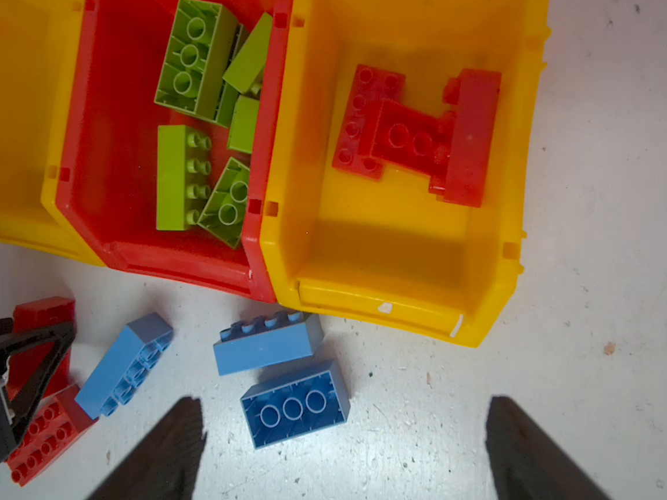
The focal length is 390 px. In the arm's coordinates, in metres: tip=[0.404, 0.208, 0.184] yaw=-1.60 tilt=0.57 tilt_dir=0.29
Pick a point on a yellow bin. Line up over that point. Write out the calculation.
Yellow bin: pixel (379, 254)
Where the gripper would land: (381, 307)
Error right in the picture: about -0.005 m
Error up in the picture: about 0.025 m
Picture right, in the arm's axes = (cos(yaw), sin(yaw)) = (cos(-1.60), sin(-1.60)) = (-0.029, -1.000)
Picture up, in the arm's axes = (-sin(yaw), cos(yaw)) = (1.000, -0.029)
Move = error right * picture right + error up * picture up = -0.005 * (-0.029, -1.000) + 0.025 * (1.000, -0.029) = (0.025, 0.004) m
Goal = tip + move = (0.404, 0.208) + (0.025, 0.004) = (0.429, 0.212) m
Length of the move = sqrt(0.025^2 + 0.004^2) = 0.025 m
Lined up before moving (within 0.02 m)? 0.025 >= 0.02, so no
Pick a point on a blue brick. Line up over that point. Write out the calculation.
Blue brick: pixel (111, 385)
Where the gripper would land: (381, 307)
Error right in the picture: about -0.181 m
Error up in the picture: about -0.057 m
Picture right, in the arm's axes = (cos(yaw), sin(yaw)) = (cos(-1.60), sin(-1.60)) = (-0.029, -1.000)
Picture up, in the arm's axes = (-sin(yaw), cos(yaw)) = (1.000, -0.029)
Move = error right * picture right + error up * picture up = -0.181 * (-0.029, -1.000) + (-0.057) * (1.000, -0.029) = (-0.052, 0.183) m
Goal = tip + move = (0.404, 0.208) + (-0.052, 0.183) = (0.352, 0.391) m
Length of the move = sqrt((-0.052)^2 + 0.183^2) = 0.190 m
Lined up before moving (within 0.02 m)? 0.190 >= 0.02, so no
